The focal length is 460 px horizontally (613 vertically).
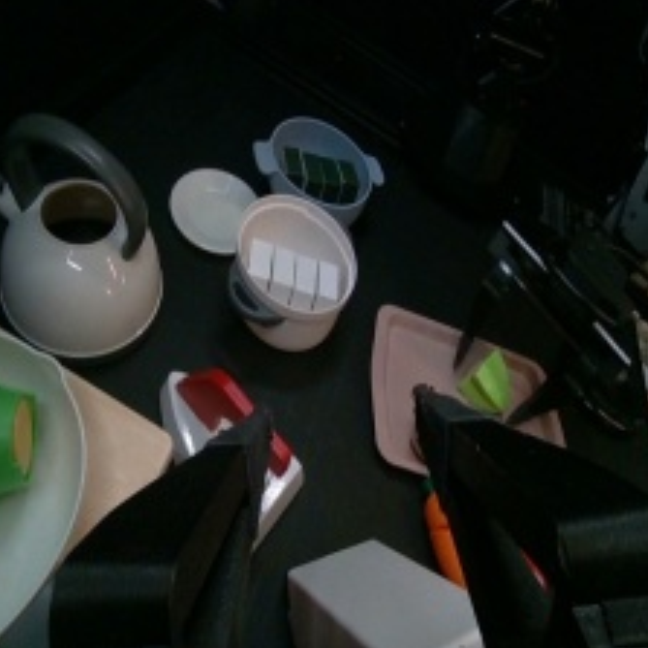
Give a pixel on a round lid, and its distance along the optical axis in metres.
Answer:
(213, 207), 0.478 metres

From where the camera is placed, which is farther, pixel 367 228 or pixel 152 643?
pixel 367 228

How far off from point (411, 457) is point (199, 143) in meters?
0.345

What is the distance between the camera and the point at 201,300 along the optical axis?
41.7cm

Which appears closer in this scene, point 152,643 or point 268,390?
point 152,643

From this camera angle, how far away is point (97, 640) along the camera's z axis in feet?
0.224

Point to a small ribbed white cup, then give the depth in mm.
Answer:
(292, 265), 419 mm

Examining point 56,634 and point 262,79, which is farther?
point 262,79

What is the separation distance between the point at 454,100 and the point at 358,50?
214 mm

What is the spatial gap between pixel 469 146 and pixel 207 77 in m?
0.341

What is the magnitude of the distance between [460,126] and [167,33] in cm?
38.7

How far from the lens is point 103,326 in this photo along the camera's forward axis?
0.341m

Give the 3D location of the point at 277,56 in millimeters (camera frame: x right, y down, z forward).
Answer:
(-65, -281, 648)

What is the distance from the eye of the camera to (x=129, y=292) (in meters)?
0.348

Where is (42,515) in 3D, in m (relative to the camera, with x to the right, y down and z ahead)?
(-0.144, 0.074, 0.232)

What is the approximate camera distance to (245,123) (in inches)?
22.11

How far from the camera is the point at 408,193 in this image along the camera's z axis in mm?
595

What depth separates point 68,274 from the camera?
325 mm

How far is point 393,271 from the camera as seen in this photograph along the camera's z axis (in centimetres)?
51.4
